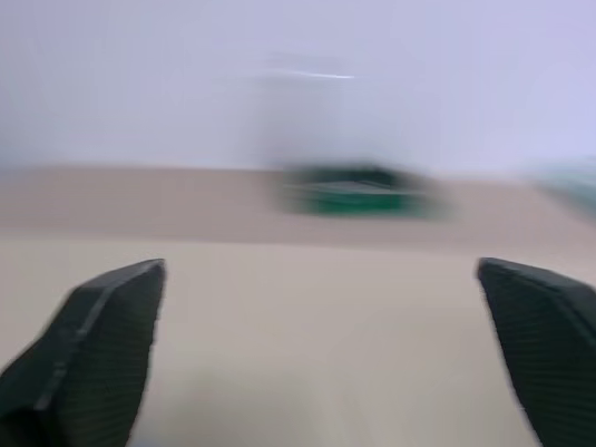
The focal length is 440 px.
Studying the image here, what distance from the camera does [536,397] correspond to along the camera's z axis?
3.08 inches

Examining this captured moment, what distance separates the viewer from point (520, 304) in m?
0.08

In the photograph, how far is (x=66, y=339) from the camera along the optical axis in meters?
0.06

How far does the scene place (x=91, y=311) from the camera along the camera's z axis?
66 mm

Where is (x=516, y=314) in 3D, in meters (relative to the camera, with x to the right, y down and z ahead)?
(0.042, 0.018, 0.085)

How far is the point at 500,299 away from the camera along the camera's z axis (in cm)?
9.1

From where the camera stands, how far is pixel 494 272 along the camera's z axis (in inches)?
3.65

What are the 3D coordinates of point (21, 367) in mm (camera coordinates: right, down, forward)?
(-38, 20, 58)

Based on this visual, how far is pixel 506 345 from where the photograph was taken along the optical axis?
0.09 m

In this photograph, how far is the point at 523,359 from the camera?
83 mm

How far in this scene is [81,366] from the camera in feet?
0.20

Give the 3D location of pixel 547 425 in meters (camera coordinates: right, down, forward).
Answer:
(0.043, 0.035, 0.075)
